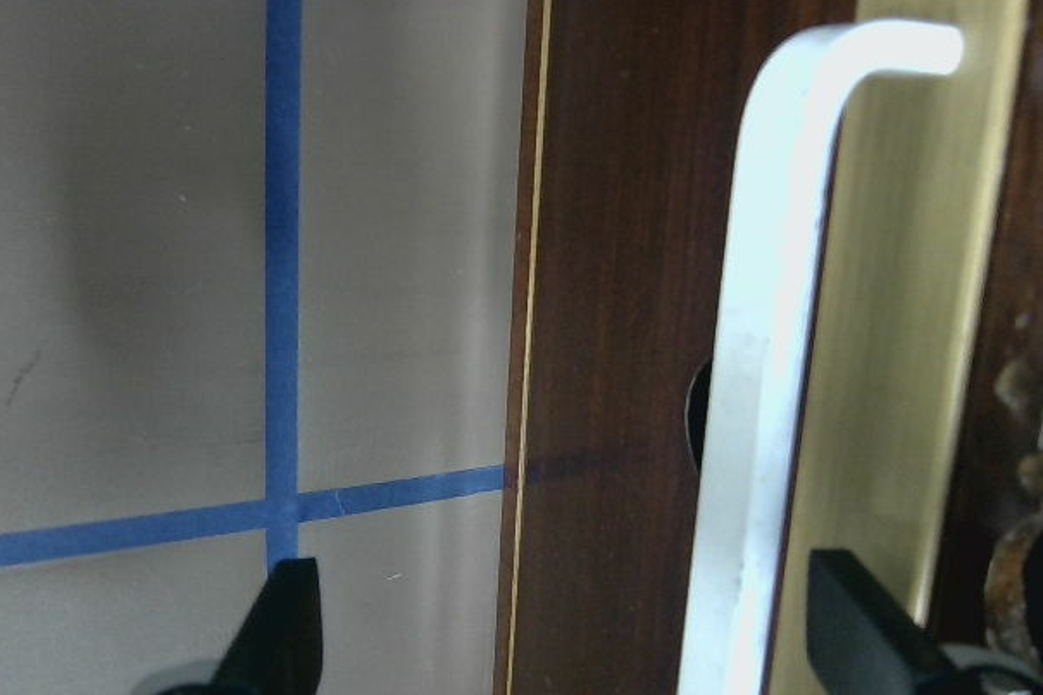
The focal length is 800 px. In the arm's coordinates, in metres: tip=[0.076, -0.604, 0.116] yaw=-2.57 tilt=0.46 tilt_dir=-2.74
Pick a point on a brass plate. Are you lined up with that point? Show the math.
Brass plate: at (923, 300)
Spot straight below the gripper: (377, 401)
Error right in the picture ≈ 0.043 m
Error up in the picture ≈ 0.059 m
Picture right, in the arm's axes = (cos(yaw), sin(yaw)) = (cos(-2.57), sin(-2.57)) = (-0.841, -0.541)
Picture up, in the arm's axes = (-sin(yaw), cos(yaw)) = (0.541, -0.841)
Move = error right · picture right + error up · picture up = 0.043 · (-0.841, -0.541) + 0.059 · (0.541, -0.841) = (-0.004, -0.073) m
Goal = tip + move = (0.076, -0.604) + (-0.004, -0.073) = (0.072, -0.677) m
Length of the move = √((-0.004)² + (-0.073)²) = 0.073 m
Lined up (within 0.02 m)? 0.073 ≥ 0.02, so no
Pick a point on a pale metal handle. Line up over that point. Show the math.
Pale metal handle: at (768, 383)
Spot straight below the gripper: (377, 401)
Error right in the picture ≈ 0.016 m
Error up in the picture ≈ 0.048 m
Picture right, in the arm's axes = (cos(yaw), sin(yaw)) = (cos(-2.57), sin(-2.57)) = (-0.841, -0.541)
Picture up, in the arm's axes = (-sin(yaw), cos(yaw)) = (0.541, -0.841)
Move = error right · picture right + error up · picture up = 0.016 · (-0.841, -0.541) + 0.048 · (0.541, -0.841) = (0.013, -0.049) m
Goal = tip + move = (0.076, -0.604) + (0.013, -0.049) = (0.089, -0.653) m
Length of the move = √(0.013² + (-0.049)²) = 0.051 m
Lined up already (within 0.02 m)? 0.051 ≥ 0.02, so no
